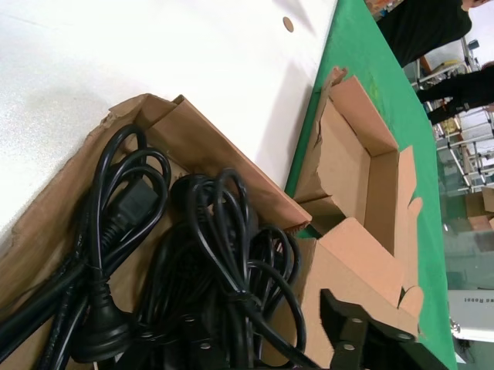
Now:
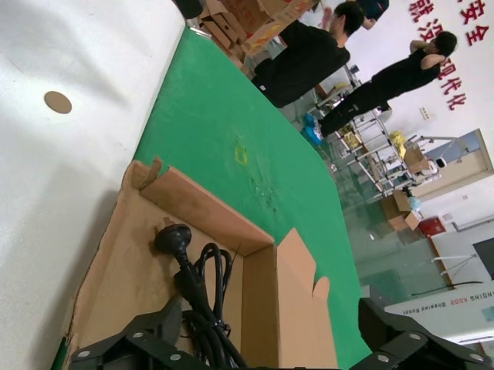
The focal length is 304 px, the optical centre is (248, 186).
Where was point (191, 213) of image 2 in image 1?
[351, 113]
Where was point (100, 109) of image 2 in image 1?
[304, 33]
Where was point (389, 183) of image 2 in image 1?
[480, 178]
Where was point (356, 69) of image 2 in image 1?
[476, 45]
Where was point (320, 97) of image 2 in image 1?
[423, 73]
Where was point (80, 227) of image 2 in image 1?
[299, 99]
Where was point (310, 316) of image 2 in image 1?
[406, 216]
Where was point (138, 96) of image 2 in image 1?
[320, 30]
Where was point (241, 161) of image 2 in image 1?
[373, 95]
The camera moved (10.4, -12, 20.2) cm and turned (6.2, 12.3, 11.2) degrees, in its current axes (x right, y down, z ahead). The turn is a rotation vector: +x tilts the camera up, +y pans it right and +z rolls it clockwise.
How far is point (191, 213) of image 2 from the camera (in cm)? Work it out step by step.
Match in image 1: (351, 113)
Lens distortion: small
With the camera's turn undone = (351, 113) rotated by (-6.2, -12.3, -11.2) degrees = (269, 138)
Shift in x = 269 - 191 = 78 px
Pixels from centre = 269 - 248 = 21 px
Depth = (focal length * move right - pixels from centre * move ahead) / shift = (304 * 10.4 - 21 * 20.2) / 78 = (3161.6 - 424.2) / 78 = 2737.4 / 78 = 35.1 cm
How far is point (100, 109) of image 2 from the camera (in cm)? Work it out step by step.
Match in image 1: (304, 33)
Lens distortion: small
With the camera's turn undone = (304, 33) rotated by (-6.2, -12.3, -11.2) degrees = (211, 72)
Shift in x = 211 - 100 = 111 px
Pixels from centre = 211 - 248 = -37 px
Depth = (focal length * move right - pixels from centre * move ahead) / shift = (304 * 10.4 - (-37) * 20.2) / 111 = (3161.6 - (-747.4)) / 111 = 3909 / 111 = 35.2 cm
